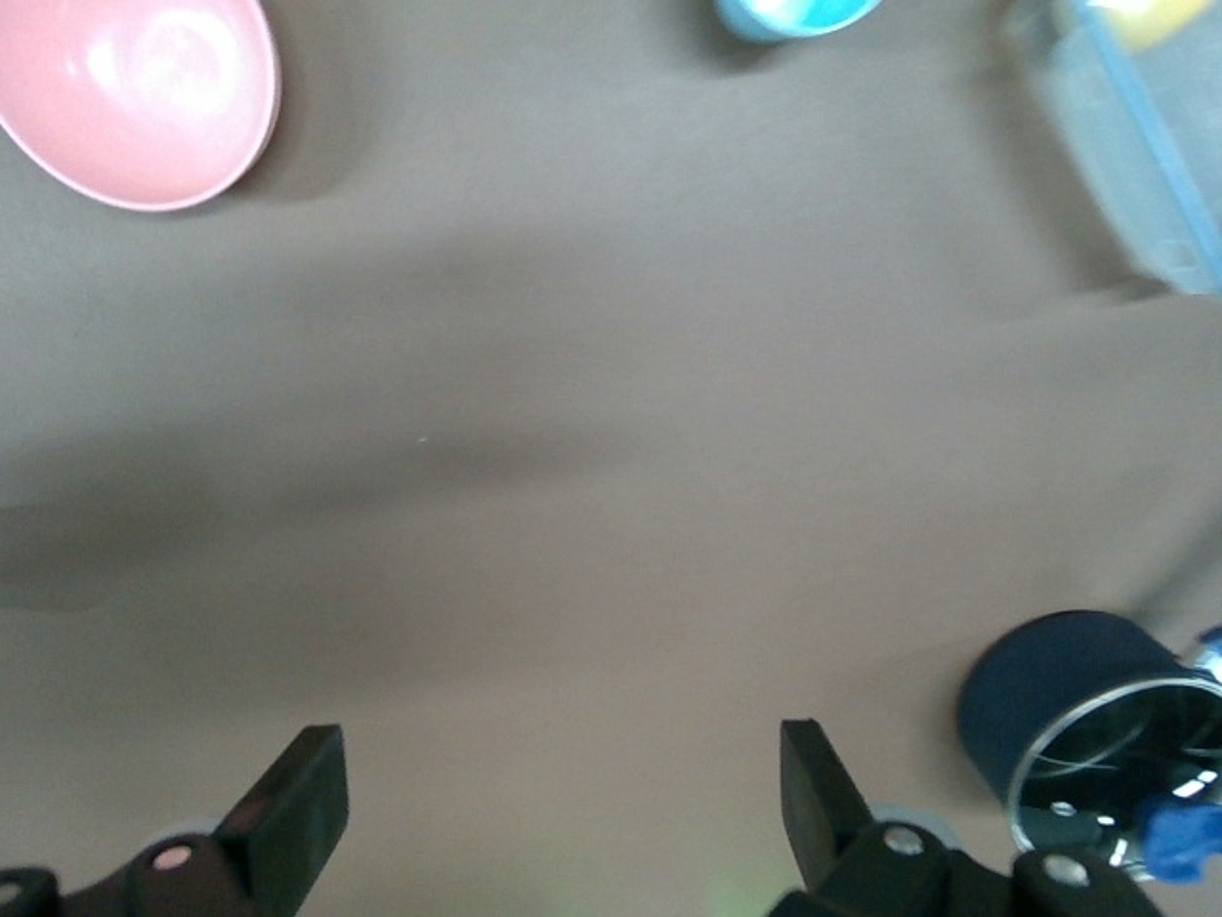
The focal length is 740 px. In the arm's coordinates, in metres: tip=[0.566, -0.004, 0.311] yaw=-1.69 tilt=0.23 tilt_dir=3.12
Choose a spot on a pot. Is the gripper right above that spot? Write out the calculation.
Pot: pixel (1070, 717)
Going straight down, the gripper lands at: (580, 388)
Gap right in the picture ≈ 0.302 m
Gap up in the picture ≈ -0.194 m
Picture right, in the arm's axes = (cos(yaw), sin(yaw)) = (cos(-1.69), sin(-1.69)) = (-0.119, -0.993)
Picture up, in the arm's axes = (-sin(yaw), cos(yaw)) = (0.993, -0.119)
Move = gap right · picture right + gap up · picture up = 0.302 · (-0.119, -0.993) + (-0.194) · (0.993, -0.119) = (-0.229, -0.277) m
Goal = tip + move = (0.566, -0.004) + (-0.229, -0.277) = (0.337, -0.281) m
Length of the move = √((-0.229)² + (-0.277)²) = 0.359 m
Lined up (within 0.02 m)? 0.359 ≥ 0.02, so no
